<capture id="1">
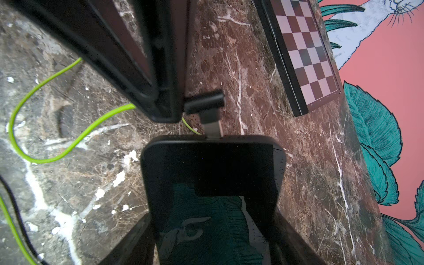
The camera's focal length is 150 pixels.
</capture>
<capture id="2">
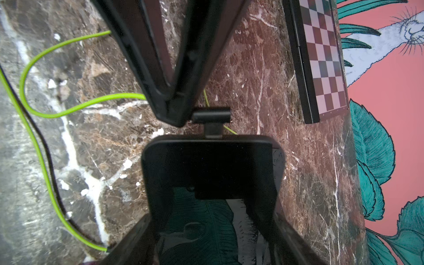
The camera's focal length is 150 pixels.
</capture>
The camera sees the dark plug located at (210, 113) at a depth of 6.2 centimetres.
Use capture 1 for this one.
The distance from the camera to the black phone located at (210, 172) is 7.0 centimetres.
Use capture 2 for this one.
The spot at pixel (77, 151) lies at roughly 13.1 centimetres from the camera.
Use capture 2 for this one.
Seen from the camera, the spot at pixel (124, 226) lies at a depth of 14.4 centimetres.
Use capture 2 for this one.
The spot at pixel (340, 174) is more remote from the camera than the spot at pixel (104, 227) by 23.5 centimetres.
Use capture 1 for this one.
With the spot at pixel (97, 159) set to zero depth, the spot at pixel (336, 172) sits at 18.5 centimetres.
